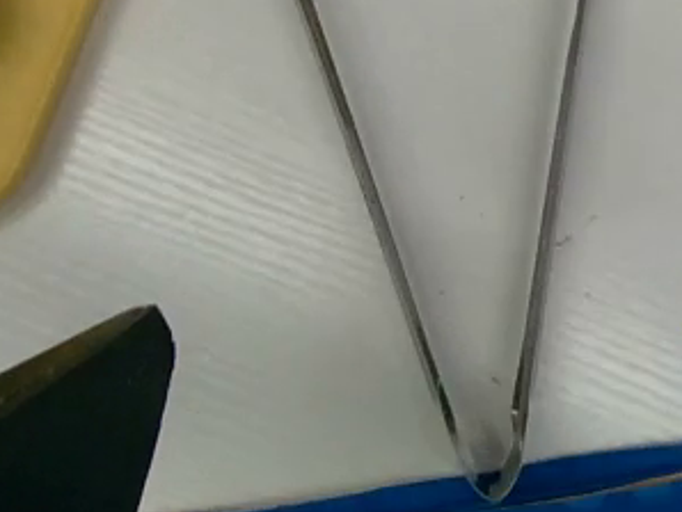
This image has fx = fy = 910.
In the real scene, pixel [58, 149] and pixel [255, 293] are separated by 8.3cm, point to point.
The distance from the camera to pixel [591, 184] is 29.6cm.
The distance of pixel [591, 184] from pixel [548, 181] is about 1.5cm.
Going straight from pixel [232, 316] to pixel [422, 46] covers 11.1cm.
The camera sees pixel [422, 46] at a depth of 30.4cm.
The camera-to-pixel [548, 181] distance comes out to 29.8cm.
